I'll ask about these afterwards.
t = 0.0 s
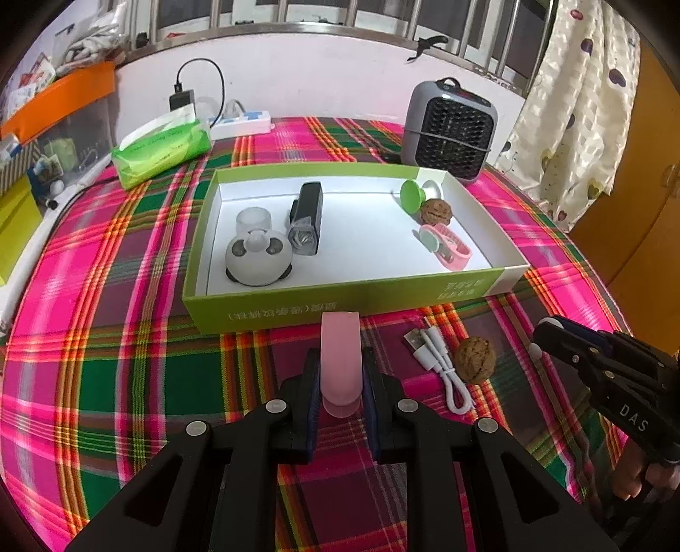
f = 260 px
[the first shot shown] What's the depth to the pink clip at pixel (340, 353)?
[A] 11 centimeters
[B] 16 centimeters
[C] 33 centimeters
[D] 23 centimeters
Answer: A
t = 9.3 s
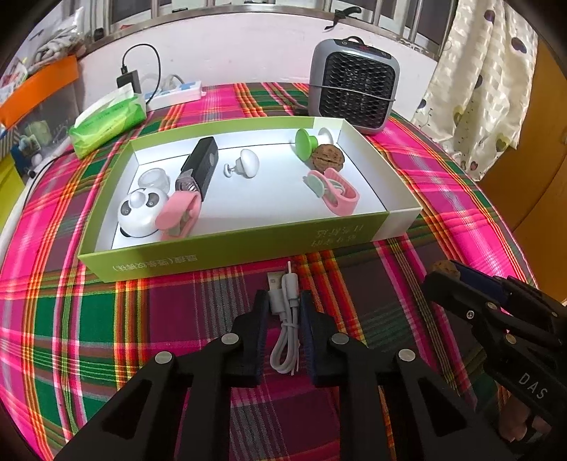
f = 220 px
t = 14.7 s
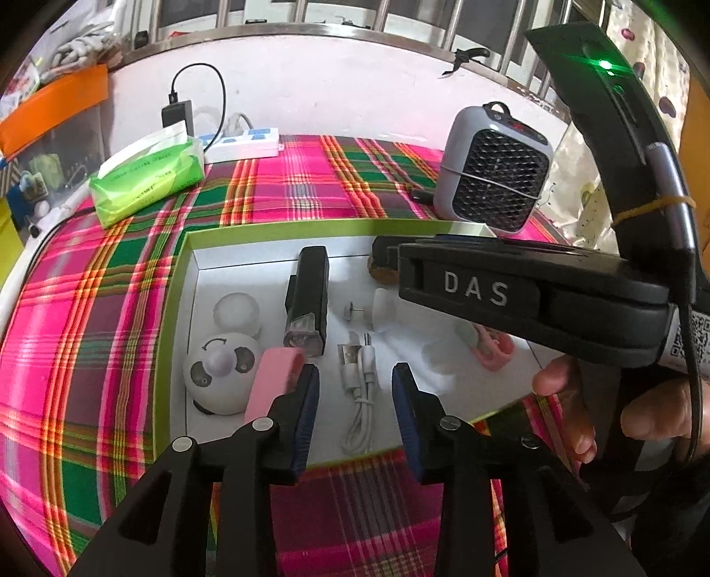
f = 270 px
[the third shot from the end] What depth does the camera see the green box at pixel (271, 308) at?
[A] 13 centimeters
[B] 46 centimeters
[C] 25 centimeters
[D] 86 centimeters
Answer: A
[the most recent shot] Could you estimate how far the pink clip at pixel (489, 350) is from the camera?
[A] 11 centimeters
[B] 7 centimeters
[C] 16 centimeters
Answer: C
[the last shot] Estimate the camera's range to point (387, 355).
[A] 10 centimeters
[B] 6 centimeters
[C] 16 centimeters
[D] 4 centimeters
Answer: C
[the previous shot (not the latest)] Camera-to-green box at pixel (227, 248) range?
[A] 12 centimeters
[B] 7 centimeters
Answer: A
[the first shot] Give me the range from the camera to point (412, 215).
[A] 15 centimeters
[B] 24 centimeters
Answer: B
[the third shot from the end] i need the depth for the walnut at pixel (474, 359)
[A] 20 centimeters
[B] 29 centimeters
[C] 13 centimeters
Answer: C
